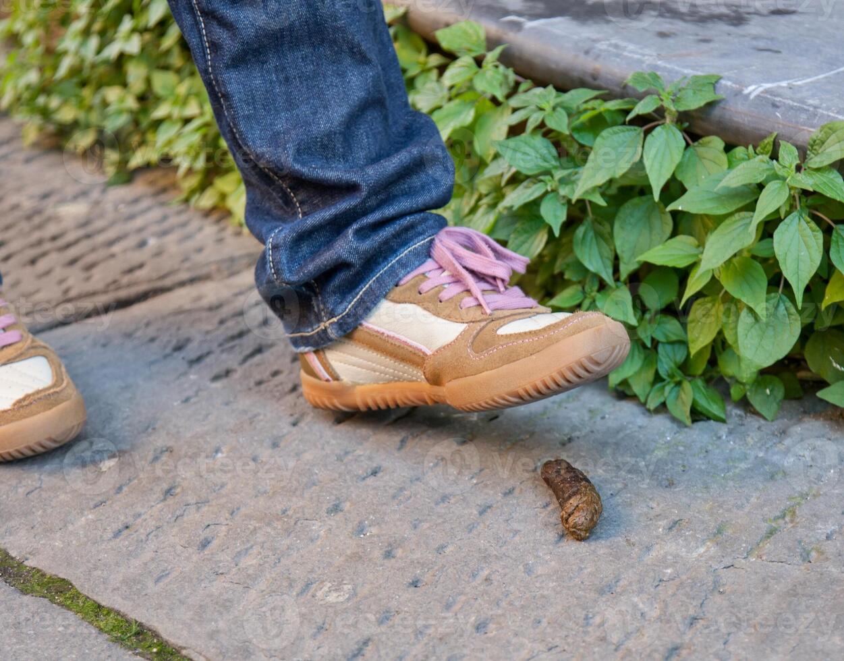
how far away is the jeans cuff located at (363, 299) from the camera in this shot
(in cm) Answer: 120.2
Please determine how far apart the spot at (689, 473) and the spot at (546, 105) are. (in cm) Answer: 37.0
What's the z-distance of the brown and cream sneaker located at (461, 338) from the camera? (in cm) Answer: 116.8
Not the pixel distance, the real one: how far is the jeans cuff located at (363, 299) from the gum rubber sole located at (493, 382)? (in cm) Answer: 13.8
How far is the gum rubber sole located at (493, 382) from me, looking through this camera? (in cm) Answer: 114.0
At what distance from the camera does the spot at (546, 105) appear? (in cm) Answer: 132.4
